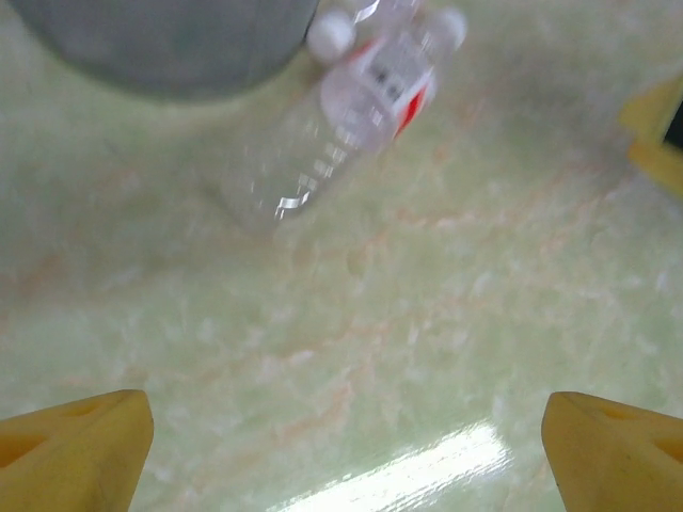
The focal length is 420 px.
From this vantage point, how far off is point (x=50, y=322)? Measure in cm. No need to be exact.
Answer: I'd estimate 24 cm.
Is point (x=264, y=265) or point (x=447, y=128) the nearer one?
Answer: Should be point (x=264, y=265).
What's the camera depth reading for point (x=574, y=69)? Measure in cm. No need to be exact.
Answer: Its depth is about 41 cm.
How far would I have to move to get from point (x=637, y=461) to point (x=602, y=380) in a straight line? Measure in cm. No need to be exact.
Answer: My estimate is 33 cm.
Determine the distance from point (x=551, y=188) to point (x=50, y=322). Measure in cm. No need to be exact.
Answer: Roughly 39 cm in a straight line.
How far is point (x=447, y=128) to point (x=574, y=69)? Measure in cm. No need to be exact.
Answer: It's about 17 cm.
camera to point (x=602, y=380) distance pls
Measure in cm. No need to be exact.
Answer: Close to 34 cm.
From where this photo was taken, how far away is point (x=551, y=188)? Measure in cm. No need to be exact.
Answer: The depth is 37 cm.
